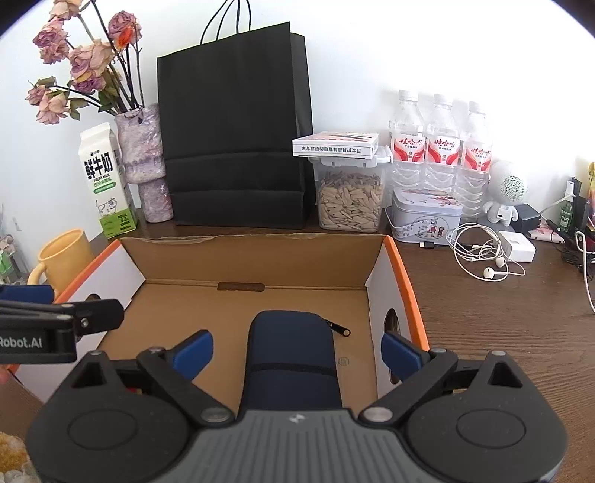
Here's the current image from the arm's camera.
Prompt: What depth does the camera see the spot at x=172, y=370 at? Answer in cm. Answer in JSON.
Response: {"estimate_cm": 7.2}

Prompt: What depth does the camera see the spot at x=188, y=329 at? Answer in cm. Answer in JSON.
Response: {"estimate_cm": 26.7}

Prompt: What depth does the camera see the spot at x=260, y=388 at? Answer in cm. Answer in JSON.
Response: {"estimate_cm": 17.0}

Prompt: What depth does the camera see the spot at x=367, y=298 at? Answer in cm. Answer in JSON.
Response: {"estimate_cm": 29.1}

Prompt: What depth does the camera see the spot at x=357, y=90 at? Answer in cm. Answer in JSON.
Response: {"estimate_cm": 39.2}

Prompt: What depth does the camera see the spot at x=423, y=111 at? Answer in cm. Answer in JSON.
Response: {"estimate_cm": 37.0}

